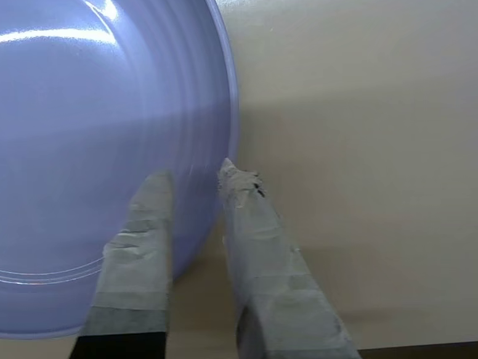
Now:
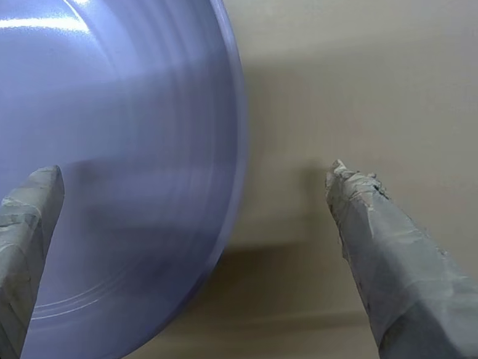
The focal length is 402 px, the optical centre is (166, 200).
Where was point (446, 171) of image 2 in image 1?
[407, 160]
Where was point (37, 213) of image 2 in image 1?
moved
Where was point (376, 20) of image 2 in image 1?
[345, 32]
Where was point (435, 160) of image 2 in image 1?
[397, 150]
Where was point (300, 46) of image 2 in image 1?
[284, 52]
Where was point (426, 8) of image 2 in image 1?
[386, 24]
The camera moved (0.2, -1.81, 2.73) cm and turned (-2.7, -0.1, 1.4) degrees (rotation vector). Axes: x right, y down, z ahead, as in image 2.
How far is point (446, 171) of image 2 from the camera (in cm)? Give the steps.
Same point in image 1: (407, 160)
Lens distortion: small
Without the rotation = (407, 160) rotated by (2.7, 0.1, -1.4) degrees = (408, 135)
Disparity in x = 408 - 446 = -38 px
Pixels from centre = 408 - 166 = 242 px
Depth = (focal length · move right - pixels from centre · move ahead) / disparity = (402 · 0.2 - 242 · 2.73) / (-38) = (80.4 - 660.66) / (-38) = -580.26 / (-38) = 15.3 cm
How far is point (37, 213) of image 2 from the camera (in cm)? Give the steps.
Same point in image 1: it moved, so can't triangulate
Depth by eye ≈ 10.9 cm
